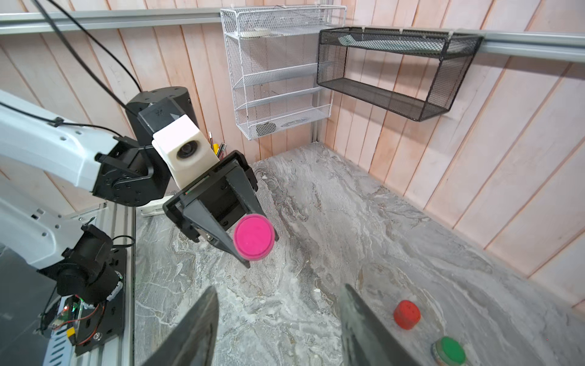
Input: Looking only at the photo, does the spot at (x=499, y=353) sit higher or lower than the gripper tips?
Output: lower
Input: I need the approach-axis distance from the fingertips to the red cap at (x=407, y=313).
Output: 15.7 cm
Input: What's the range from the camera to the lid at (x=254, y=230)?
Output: 16.2 cm
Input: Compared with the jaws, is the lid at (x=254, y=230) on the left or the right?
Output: left
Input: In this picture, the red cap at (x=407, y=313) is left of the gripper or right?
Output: right
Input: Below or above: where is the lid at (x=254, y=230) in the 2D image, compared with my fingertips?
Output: above
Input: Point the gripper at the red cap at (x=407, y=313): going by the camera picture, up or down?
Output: down
